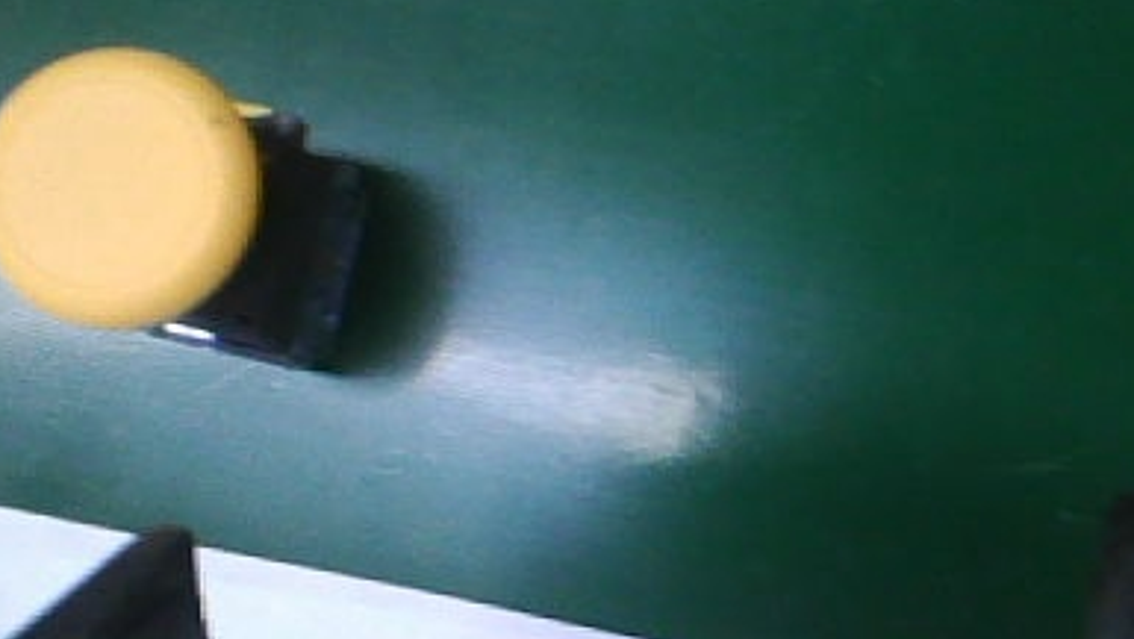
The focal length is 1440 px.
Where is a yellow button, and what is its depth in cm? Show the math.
Location: (113, 169)
Endpoints: (116, 48), (116, 325)
Apparent span = 325 − 48 = 277 px
True span ≈ 3.8 cm
Distance from the camera = focal length × true span ÷ apparent span = 1440 × 3.8 ÷ 277 = 19.8 cm
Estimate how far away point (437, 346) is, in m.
0.262
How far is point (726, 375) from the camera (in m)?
0.259
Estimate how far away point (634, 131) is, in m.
0.267
